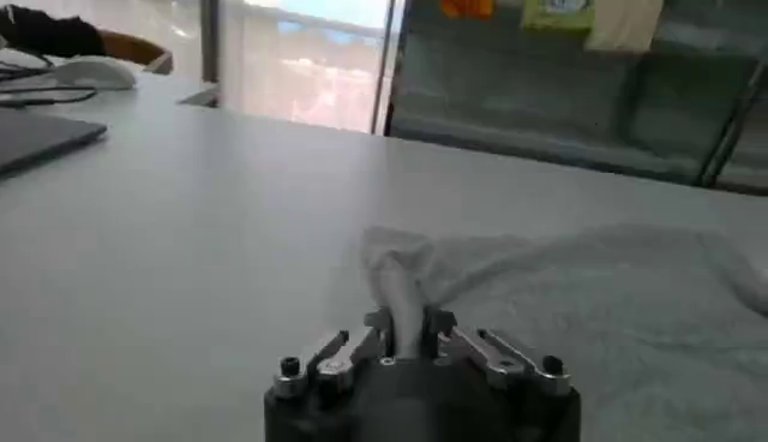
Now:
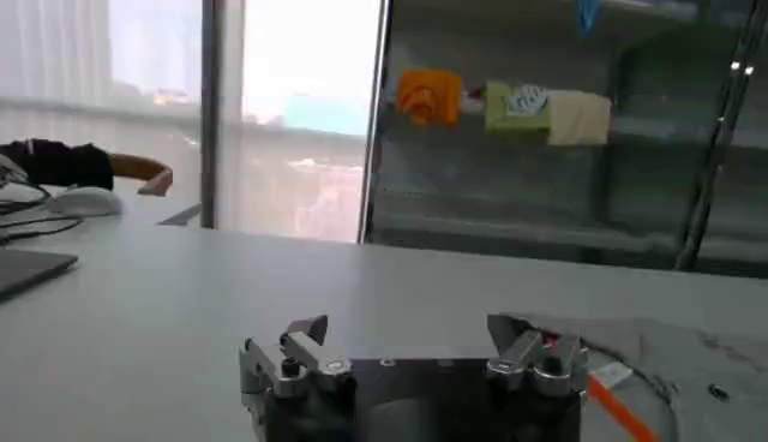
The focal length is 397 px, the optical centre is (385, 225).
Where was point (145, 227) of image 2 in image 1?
[165, 105]
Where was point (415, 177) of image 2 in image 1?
[434, 78]
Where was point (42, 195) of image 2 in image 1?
[44, 64]
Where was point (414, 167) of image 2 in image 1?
[434, 67]
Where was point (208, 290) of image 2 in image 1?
[248, 169]
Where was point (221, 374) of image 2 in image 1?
[284, 247]
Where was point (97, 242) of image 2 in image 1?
[118, 115]
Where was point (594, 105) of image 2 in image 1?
[643, 4]
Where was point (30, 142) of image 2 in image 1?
[9, 8]
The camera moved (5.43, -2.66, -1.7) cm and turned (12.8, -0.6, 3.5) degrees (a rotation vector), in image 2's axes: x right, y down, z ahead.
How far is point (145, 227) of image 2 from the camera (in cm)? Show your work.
Same point in image 1: (165, 105)
Lens distortion: small
Corrected for the turn = (165, 105) rotated by (-12.8, 0.6, -3.5) degrees = (174, 210)
Parallax in x = 174 - 145 = 29 px
Pixels from centre = 174 - 385 = -211 px
Depth = (focal length · move right - pixels from centre · move ahead) / parallax = (397 · 5.43 - (-211) · (-1.7)) / 29 = (2155.71 - 358.7) / 29 = 1797.01 / 29 = 62.0 cm
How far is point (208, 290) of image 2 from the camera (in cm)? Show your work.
Same point in image 1: (248, 169)
Lens distortion: small
Corrected for the turn = (248, 169) rotated by (-12.8, 0.6, -3.5) degrees = (253, 266)
Parallax in x = 253 - 208 = 45 px
Pixels from centre = 253 - 385 = -132 px
Depth = (focal length · move right - pixels from centre · move ahead) / parallax = (397 · 5.43 - (-132) · (-1.7)) / 45 = (2155.71 - 224.4) / 45 = 1931.31 / 45 = 42.9 cm
